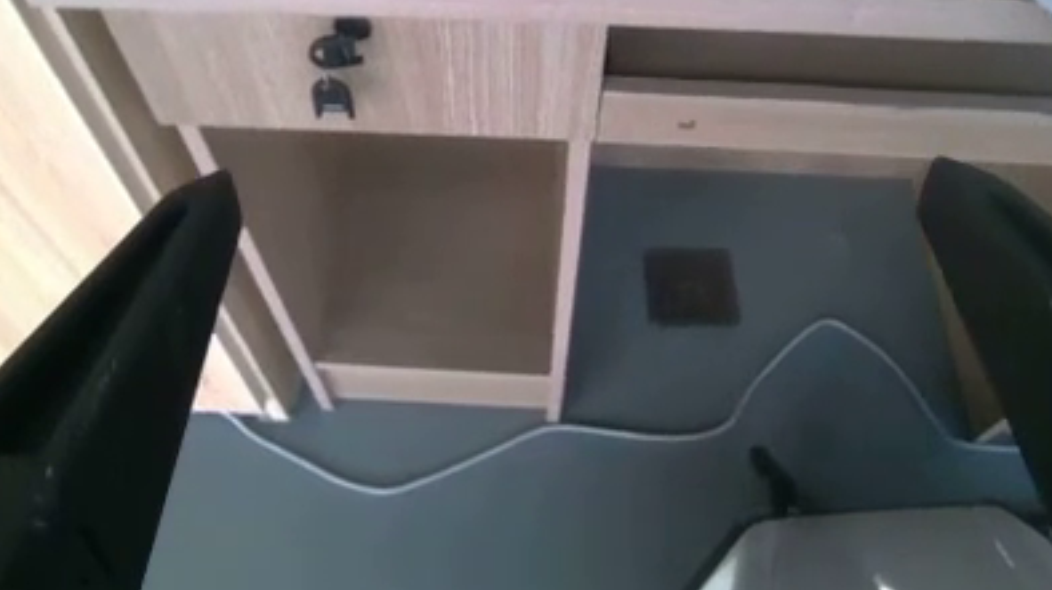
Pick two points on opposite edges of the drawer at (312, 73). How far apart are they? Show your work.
Physical span ≈ 26.8 cm
Edge pixels: (133, 68), (600, 83)
Apparent span = sqrt((600 - 133)^2 + (83 - 68)^2) = 467 px
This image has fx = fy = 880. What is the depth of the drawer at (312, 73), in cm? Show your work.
Depth = focal length * physical span / apparent span = 880 * 26.8 / 467 = 50.5 cm
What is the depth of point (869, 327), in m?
1.036
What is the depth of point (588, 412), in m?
0.991
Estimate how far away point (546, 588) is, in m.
0.896
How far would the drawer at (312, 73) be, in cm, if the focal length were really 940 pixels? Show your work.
Depth = focal length * physical span / apparent span = 940 * 26.8 / 467 = 53.9 cm
